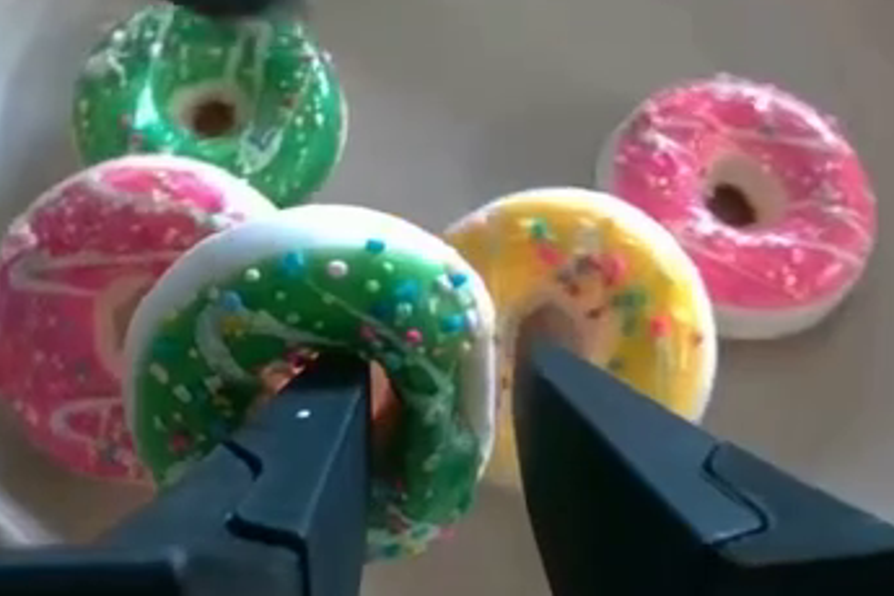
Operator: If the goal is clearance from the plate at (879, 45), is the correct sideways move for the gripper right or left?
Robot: left
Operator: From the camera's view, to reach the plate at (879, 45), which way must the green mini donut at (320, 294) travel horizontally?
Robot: right
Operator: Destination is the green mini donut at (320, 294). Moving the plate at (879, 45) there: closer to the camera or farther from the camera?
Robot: closer
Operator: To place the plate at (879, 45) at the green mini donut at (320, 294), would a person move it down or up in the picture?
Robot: down
